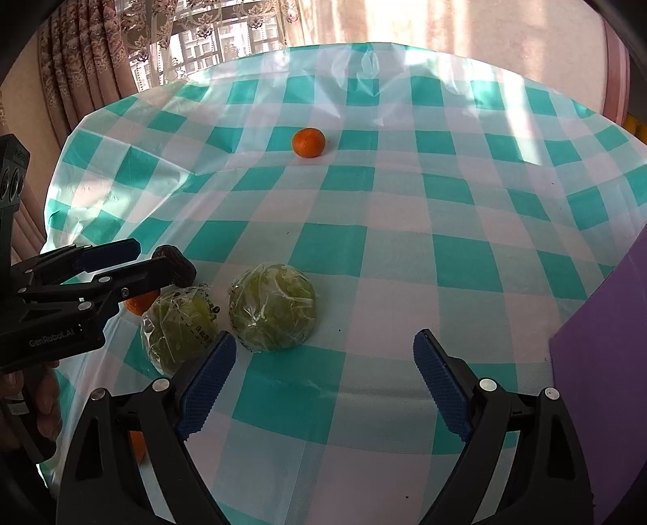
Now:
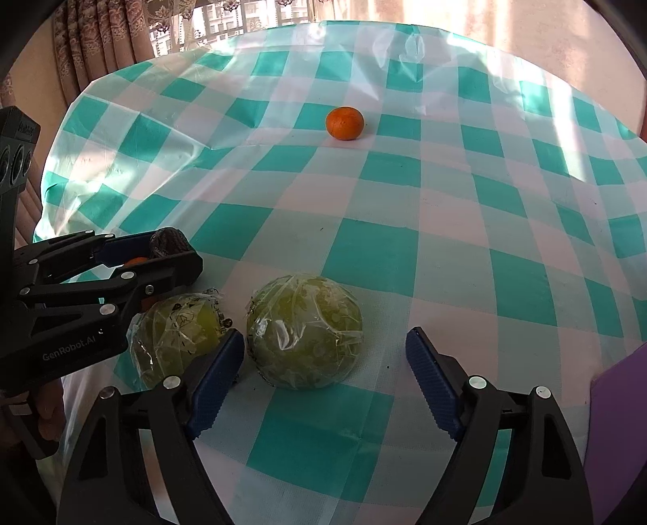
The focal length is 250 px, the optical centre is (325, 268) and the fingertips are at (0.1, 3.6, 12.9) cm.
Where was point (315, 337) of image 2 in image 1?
[275, 303]
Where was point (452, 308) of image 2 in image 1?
[395, 283]
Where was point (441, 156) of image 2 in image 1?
[395, 161]
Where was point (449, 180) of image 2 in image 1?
[400, 182]
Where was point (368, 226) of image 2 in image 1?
[325, 227]
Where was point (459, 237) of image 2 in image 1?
[404, 228]
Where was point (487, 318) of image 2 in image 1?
[429, 289]
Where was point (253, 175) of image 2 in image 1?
[232, 195]
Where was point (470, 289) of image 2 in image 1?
[412, 267]
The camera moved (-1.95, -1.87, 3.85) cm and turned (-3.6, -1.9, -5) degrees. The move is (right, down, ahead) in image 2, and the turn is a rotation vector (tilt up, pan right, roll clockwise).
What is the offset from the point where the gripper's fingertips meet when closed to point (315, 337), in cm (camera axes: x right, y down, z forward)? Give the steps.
In image 1: (275, 303)
Lens distortion: small
With the camera's turn undone = (275, 303) rotated by (3.6, 1.9, 5) degrees = (282, 283)
Shift in y = 283 - 337 = -54 px
Pixels from centre = 283 - 268 = 15 px
Depth = (focal length * move down - pixels from centre * move ahead) / shift = (250 * (-1.87) - 15 * 3.85) / (-54) = (-467.5 - 57.75) / (-54) = -525.25 / (-54) = 9.7 cm
Right of the camera = (x - centre x) * depth / focal length = (315 - 325) * 9.7 / 250 = -0.4 cm
Down from the camera = (y - centre y) * depth / focal length = (337 - 268) * 9.7 / 250 = 2.7 cm
From the fingertips = (right, down, depth) - fingertips = (-0.4, 2.7, 9.7) - (0.1, 3.6, 12.9) = (-0.5, -0.9, -3.2) cm
Between the fingers? maybe
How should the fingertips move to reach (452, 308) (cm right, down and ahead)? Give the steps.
In image 1: (395, 283)
Lens distortion: too large to triangulate
Estimated depth ~ 12.9 cm
Right of the camera ~ 7.3 cm
Down from the camera ~ 2.3 cm
From the fingertips = (right, down, depth) - fingertips = (7.3, 2.3, 12.9) - (0.1, 3.6, 12.9) = (7.2, -1.3, 0.0) cm
Between the fingers? no
